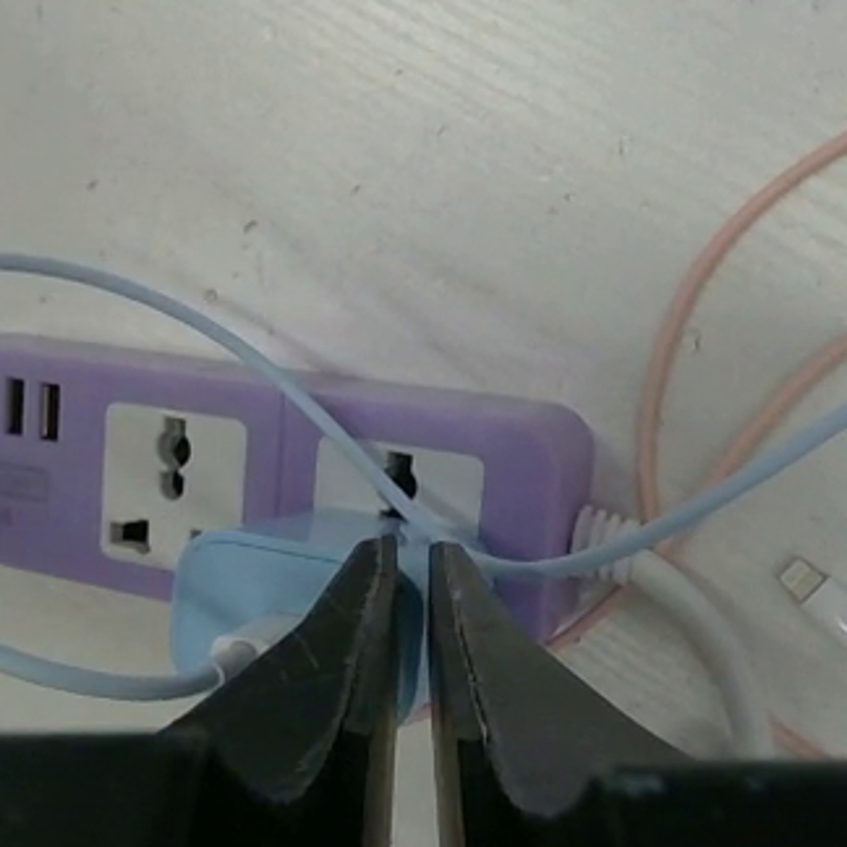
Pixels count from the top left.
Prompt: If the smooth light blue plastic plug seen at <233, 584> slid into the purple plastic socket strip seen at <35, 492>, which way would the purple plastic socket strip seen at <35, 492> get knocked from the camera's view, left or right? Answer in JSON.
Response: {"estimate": "left"}

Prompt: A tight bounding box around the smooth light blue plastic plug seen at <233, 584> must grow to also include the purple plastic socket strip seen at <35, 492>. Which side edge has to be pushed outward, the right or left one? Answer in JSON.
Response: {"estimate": "left"}

